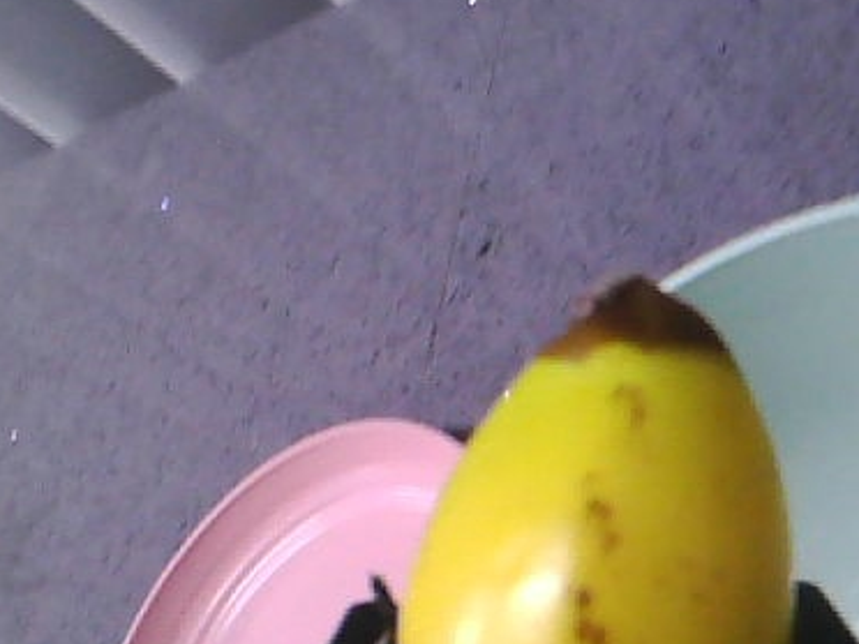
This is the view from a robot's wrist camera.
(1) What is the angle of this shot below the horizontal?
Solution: 36 deg
